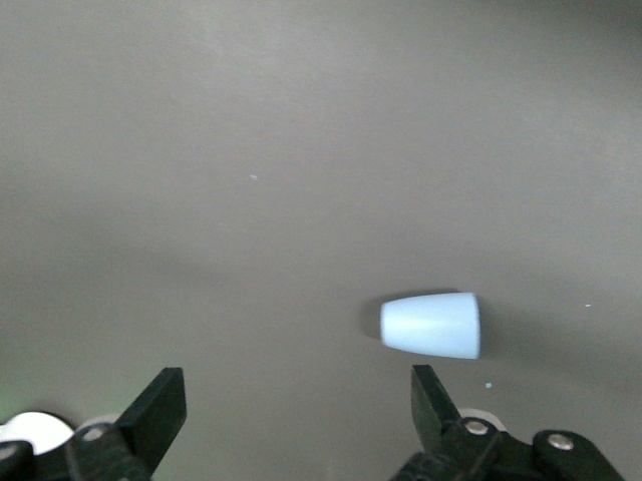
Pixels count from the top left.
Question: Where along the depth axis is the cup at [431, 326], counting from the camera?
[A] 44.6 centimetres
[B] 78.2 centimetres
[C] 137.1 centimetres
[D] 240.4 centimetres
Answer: [A]

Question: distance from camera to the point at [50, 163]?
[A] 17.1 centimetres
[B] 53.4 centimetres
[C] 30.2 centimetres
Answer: [B]

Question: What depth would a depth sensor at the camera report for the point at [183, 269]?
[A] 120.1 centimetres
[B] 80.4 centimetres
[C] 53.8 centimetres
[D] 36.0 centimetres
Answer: [C]

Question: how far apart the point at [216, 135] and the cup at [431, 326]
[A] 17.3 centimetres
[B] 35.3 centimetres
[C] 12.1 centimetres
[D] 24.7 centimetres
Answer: [B]

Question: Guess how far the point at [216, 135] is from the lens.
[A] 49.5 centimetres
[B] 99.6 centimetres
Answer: [A]

